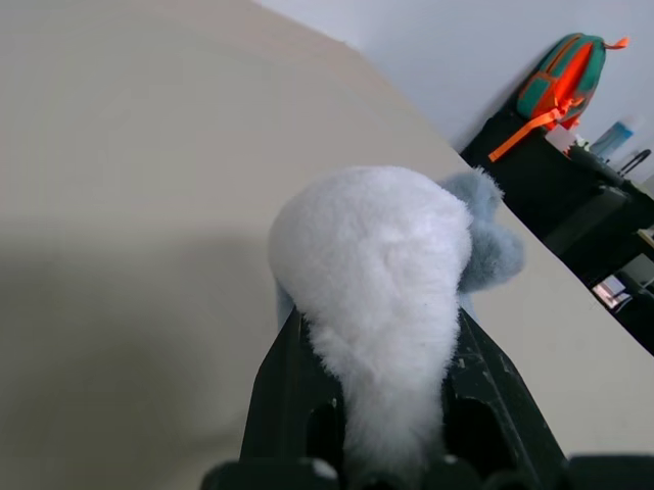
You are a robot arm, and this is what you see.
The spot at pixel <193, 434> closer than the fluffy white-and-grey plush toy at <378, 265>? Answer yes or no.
no
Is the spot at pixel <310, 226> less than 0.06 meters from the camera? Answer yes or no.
no
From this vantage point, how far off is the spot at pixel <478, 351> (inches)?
2.6 inches
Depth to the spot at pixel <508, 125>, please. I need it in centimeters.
108.7 centimeters
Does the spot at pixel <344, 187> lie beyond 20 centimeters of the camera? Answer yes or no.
no
